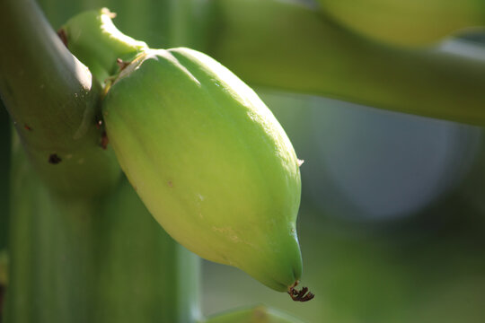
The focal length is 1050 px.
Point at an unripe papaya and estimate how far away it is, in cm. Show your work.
Position in the image: (198, 152)
Edge pixels: (87, 12), (311, 297)
Size in pixels = √((311 - 87)² + (297 - 12)²) = 362 px
True size ≈ 12.0 cm
Depth = focal length · true size / size in pixels = 1050 · 12.0 / 362 = 34.8 cm
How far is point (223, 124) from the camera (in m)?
0.34
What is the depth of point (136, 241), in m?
0.46
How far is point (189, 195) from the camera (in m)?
0.34
